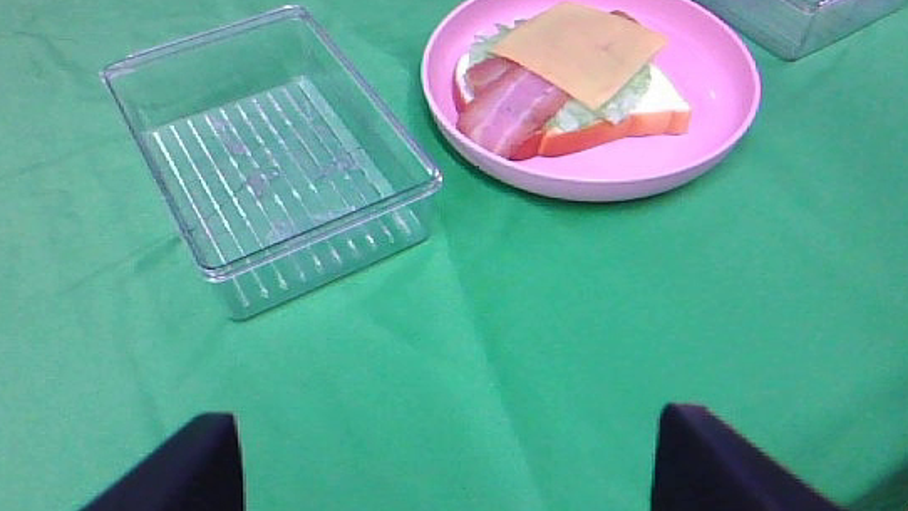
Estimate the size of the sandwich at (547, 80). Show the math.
Real span ≈ 12.8 cm
Edges: (454, 98), (652, 62)
Span in pixels = √((652 − 454)² + (98 − 62)²) = 201 px
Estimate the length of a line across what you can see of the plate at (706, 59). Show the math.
Real span ≈ 20.8 cm
Edges: (423, 86), (759, 86)
Span in pixels = 759 − 423 = 336 px
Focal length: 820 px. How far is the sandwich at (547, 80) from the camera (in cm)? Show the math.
Depth = focal length × real span ÷ span in pixels = 820 × 12.8 ÷ 201 = 52.2 cm
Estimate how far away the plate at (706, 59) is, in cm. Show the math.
Depth = focal length × real span ÷ span in pixels = 820 × 20.8 ÷ 336 = 50.8 cm
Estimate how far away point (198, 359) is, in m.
0.421
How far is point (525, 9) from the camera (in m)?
0.587
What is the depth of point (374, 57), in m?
0.581
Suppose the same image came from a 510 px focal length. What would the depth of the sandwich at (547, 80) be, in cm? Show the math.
Depth = focal length × real span ÷ span in pixels = 510 × 12.8 ÷ 201 = 32.5 cm
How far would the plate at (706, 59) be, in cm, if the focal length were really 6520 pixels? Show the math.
Depth = focal length × real span ÷ span in pixels = 6520 × 20.8 ÷ 336 = 403.6 cm
